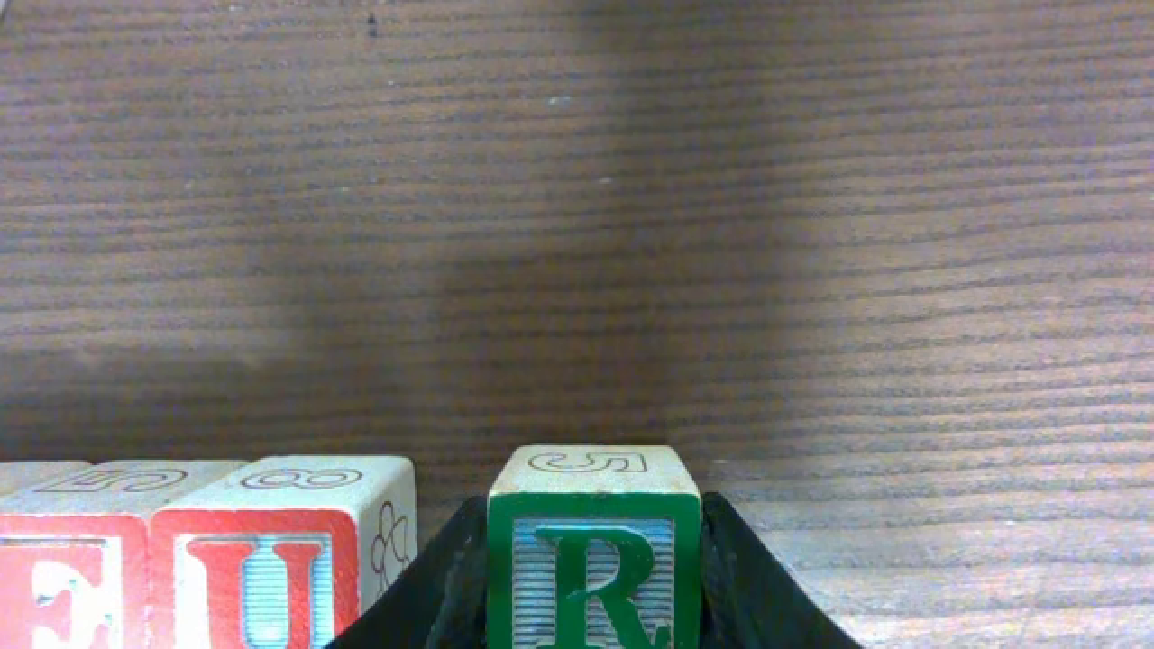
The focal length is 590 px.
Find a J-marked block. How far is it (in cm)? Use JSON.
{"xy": [595, 505], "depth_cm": 7.8}
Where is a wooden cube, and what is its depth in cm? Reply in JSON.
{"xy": [22, 475], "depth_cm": 10.1}
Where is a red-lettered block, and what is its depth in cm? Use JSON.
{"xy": [74, 520], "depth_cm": 8.2}
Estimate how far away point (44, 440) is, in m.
0.11
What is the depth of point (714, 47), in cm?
11.1
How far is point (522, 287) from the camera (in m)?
0.11
